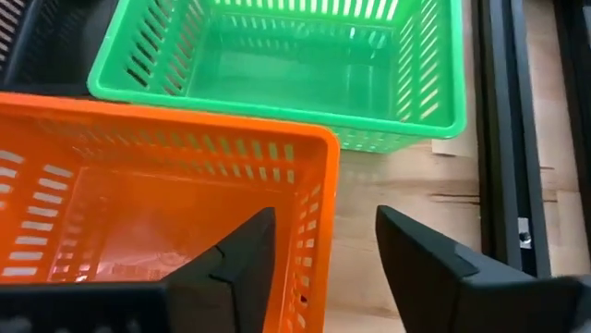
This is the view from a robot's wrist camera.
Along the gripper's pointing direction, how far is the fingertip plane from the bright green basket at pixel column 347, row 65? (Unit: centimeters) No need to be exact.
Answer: 11 cm.
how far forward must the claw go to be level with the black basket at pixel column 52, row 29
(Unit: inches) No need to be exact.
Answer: 5 in.
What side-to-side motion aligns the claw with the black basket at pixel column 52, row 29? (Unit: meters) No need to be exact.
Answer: 0.18 m to the left.
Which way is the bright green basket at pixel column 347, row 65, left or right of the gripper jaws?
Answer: Right.
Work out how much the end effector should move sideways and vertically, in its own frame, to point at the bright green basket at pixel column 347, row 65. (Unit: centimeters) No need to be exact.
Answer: 2 cm to the right and 5 cm up.
